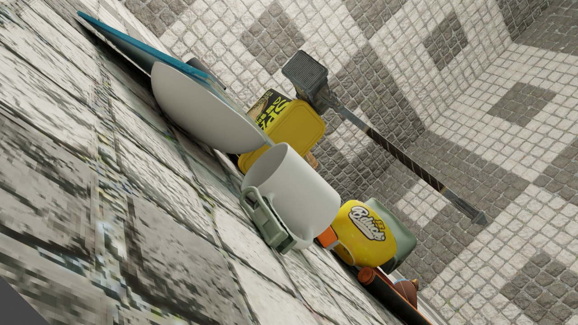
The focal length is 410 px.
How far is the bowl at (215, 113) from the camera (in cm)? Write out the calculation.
Edges: (152, 67), (260, 147)
Actual size ≈ 15.1 cm
Apparent size = sqrt((260 - 152)^2 + (147 - 67)^2) = 134 px
Distance from the camera = focal length * actual size / apparent size = 410 * 15.1 / 134 = 46.2 cm
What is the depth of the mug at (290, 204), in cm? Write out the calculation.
Edges: (252, 164), (321, 233)
Actual size ≈ 10.8 cm
Apparent size = sqrt((321 - 252)^2 + (233 - 164)^2) = 98 px
Distance from the camera = focal length * actual size / apparent size = 410 * 10.8 / 98 = 45.2 cm
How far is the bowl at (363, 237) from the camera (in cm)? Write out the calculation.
Edges: (360, 201), (360, 267)
Actual size ≈ 11.0 cm
Apparent size = 267 - 201 = 66 px
Distance from the camera = focal length * actual size / apparent size = 410 * 11.0 / 66 = 68.3 cm
